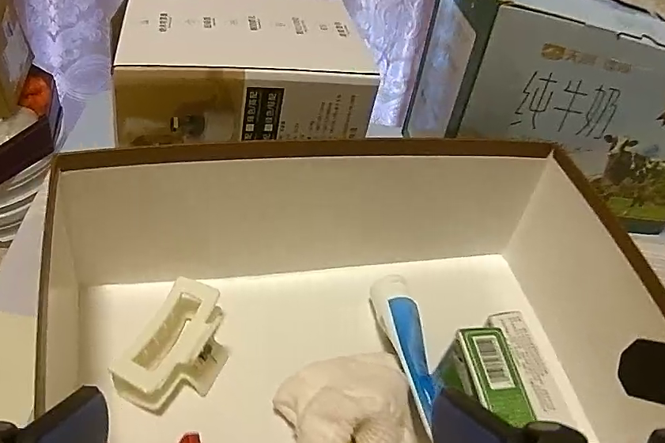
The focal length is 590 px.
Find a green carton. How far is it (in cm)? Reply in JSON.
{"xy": [496, 376], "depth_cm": 31.6}
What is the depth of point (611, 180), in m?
0.459
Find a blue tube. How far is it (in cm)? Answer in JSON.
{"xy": [406, 336], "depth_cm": 36.2}
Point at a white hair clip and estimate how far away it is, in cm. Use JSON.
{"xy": [172, 344], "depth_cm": 35.6}
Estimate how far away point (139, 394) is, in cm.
33.4
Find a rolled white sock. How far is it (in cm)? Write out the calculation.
Pixel: (350, 431)
Edges: (293, 439), (410, 406)
Span in pixels = √((410 − 293)² + (439 − 406)²) = 122 px
Physical span ≈ 6.5 cm
Depth = focal length × physical span ÷ span in pixels = 590 × 6.5 ÷ 122 = 31.4 cm
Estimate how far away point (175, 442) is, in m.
0.329
